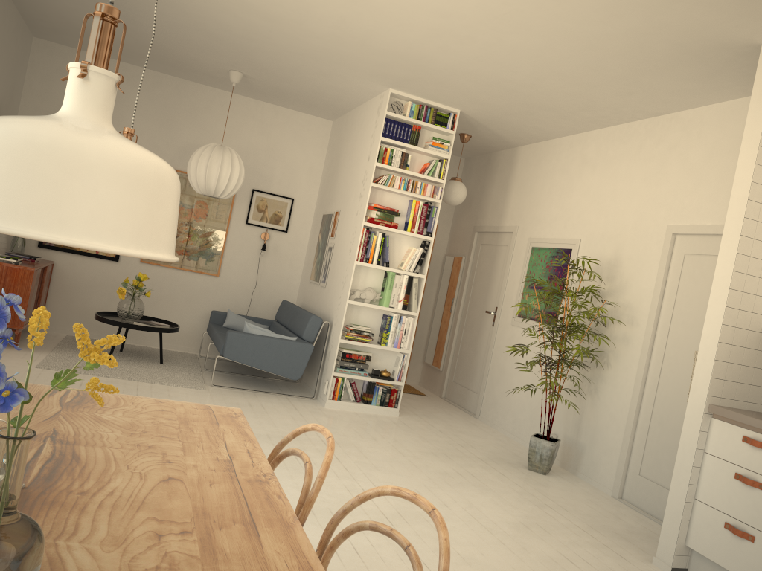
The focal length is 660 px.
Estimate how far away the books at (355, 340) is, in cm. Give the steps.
Opposite edges: (341, 338), (372, 341)
Actual size ≈ 28.1 cm
Size in pixels = sqrt((372 - 341)^2 + (341 - 338)^2) = 31 px
Depth = focal length * actual size / size in pixels = 660 * 28.1 / 31 = 598.3 cm
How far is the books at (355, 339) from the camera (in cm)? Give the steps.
Opposite edges: (341, 337), (371, 341)
Actual size ≈ 28.4 cm
Size in pixels = sqrt((371 - 341)^2 + (341 - 337)^2) = 30 px
Depth = focal length * actual size / size in pixels = 660 * 28.4 / 30 = 624.8 cm
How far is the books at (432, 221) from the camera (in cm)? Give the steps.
Opposite edges: (435, 206), (428, 236)
Actual size ≈ 28.6 cm
Size in pixels = sqrt((435 - 428)^2 + (236 - 206)^2) = 31 px
Depth = focal length * actual size / size in pixels = 660 * 28.6 / 31 = 608.9 cm
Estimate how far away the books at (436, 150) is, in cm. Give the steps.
Opposite edges: (424, 146), (449, 152)
Actual size ≈ 23.6 cm
Size in pixels = sqrt((449 - 424)^2 + (152 - 146)^2) = 26 px
Depth = focal length * actual size / size in pixels = 660 * 23.6 / 26 = 599.1 cm
